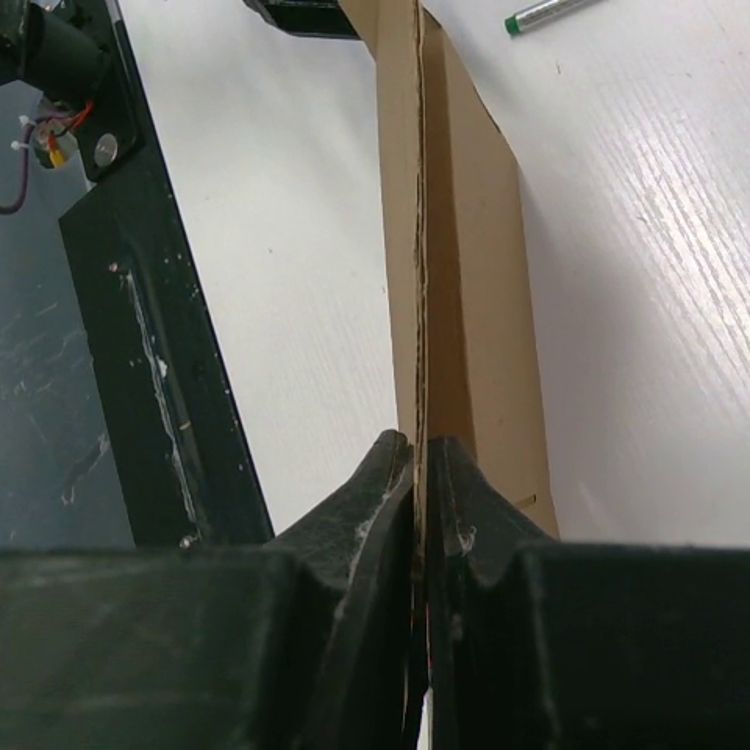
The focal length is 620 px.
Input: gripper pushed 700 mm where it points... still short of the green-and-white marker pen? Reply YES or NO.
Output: NO.
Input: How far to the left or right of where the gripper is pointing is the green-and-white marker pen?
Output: 55 mm to the right.
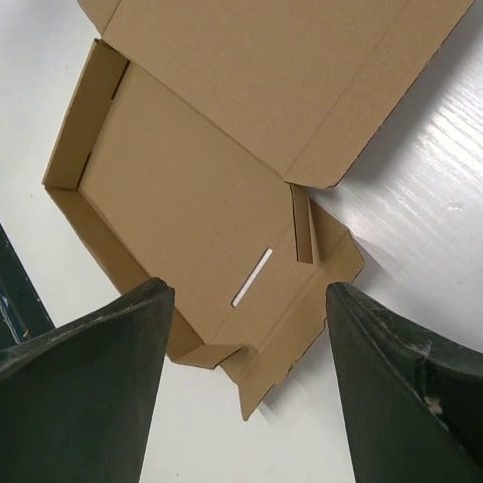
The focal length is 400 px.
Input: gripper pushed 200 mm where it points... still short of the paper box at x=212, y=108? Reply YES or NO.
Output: NO.
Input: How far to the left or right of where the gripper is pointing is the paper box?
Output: 22 mm to the left.
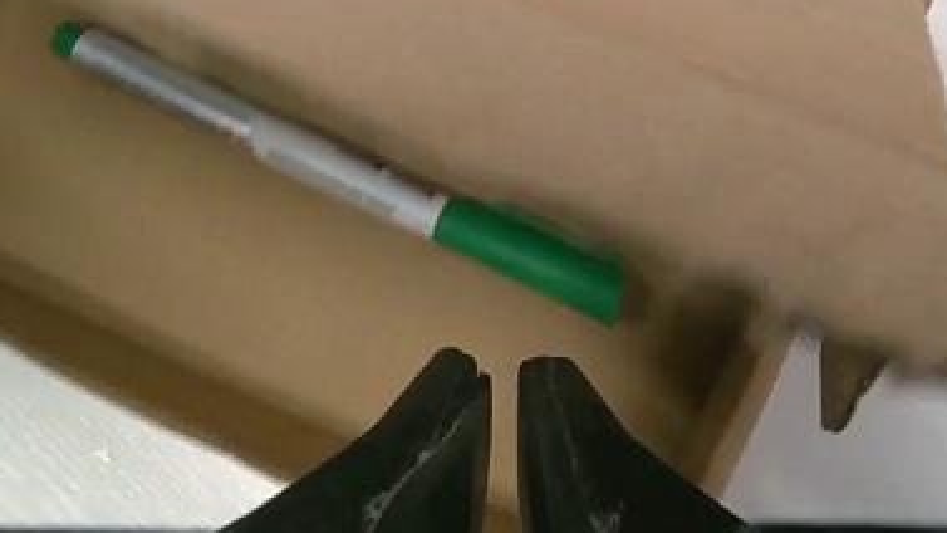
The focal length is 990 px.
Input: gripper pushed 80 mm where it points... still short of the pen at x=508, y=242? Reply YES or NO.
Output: NO.
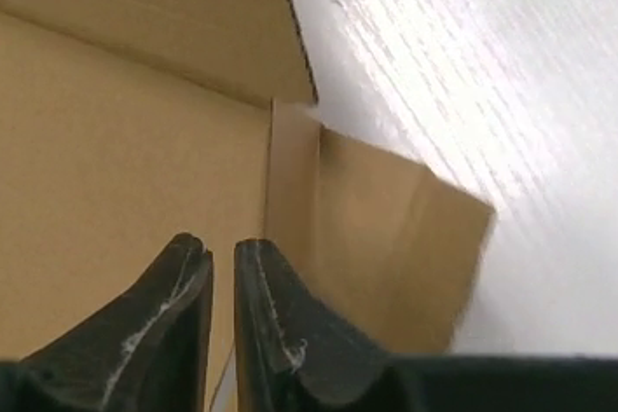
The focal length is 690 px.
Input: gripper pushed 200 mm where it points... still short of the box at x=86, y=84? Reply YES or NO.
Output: NO.
